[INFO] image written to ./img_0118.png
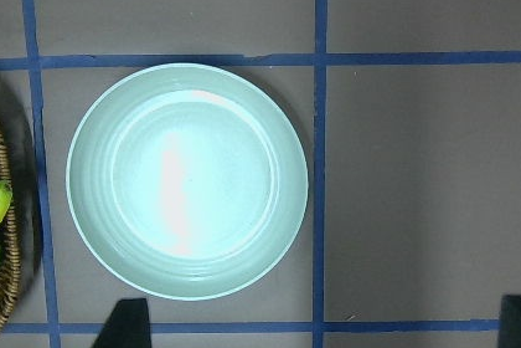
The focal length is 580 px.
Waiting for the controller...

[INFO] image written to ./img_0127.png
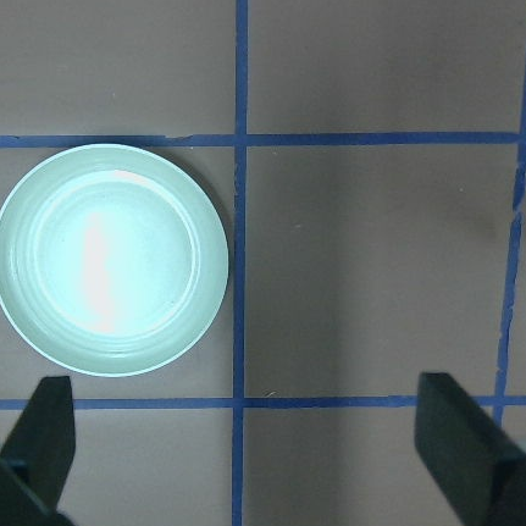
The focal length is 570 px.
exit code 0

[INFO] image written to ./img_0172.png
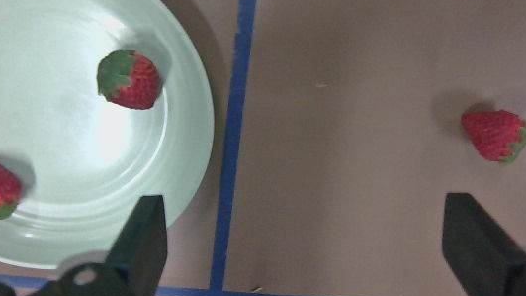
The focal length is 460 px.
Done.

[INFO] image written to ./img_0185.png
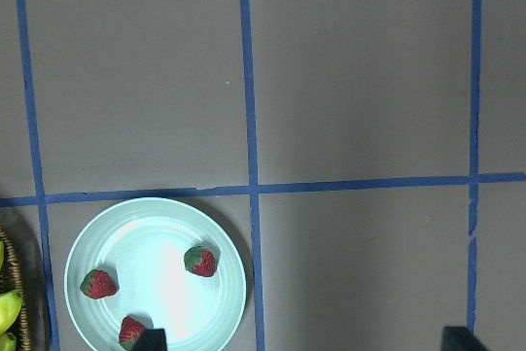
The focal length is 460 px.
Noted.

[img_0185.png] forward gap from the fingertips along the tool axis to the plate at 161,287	33.8 centimetres
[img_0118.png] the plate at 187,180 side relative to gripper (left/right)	left
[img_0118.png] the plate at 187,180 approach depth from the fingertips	33.3 centimetres
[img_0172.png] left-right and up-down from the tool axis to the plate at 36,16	left 14.3 centimetres, then up 6.0 centimetres
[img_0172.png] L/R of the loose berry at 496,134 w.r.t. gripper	right
